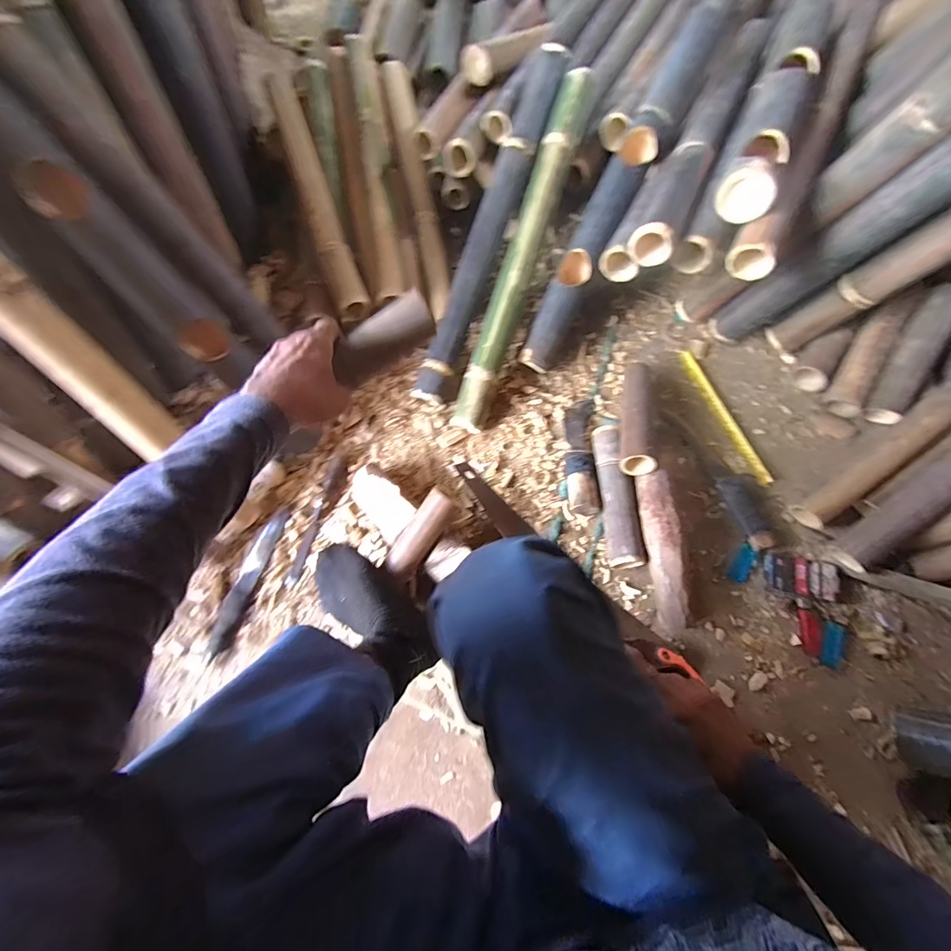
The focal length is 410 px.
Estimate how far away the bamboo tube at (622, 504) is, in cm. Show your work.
Opposite edges: (603, 425), (628, 568)
True size ≈ 25.0 cm
Size in pixels = √((628 - 603)² + (568 - 425)²) = 145 px
Distance = focal length · true size / size in pixels = 410 · 25.0 / 145 = 70.7 cm
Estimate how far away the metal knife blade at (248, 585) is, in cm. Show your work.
Opposite edges: (282, 509), (209, 662)
True size ≈ 28.7 cm
Size in pixels = √((282 - 209)² + (662 - 509)²) = 170 px
Distance = focal length · true size / size in pixels = 410 · 28.7 / 170 = 69.2 cm
